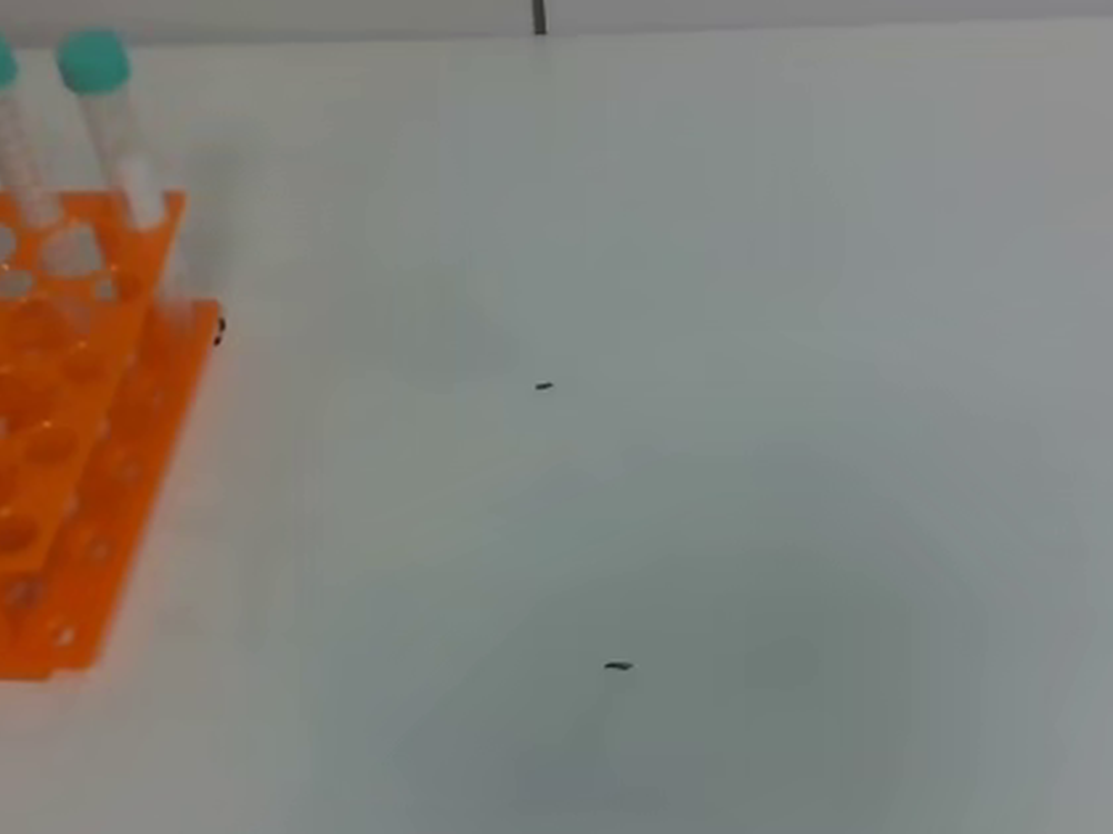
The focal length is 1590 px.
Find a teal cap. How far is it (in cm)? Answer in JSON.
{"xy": [91, 56], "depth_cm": 51.2}
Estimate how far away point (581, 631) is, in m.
0.482
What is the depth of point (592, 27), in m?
0.715
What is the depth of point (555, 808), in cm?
44.0
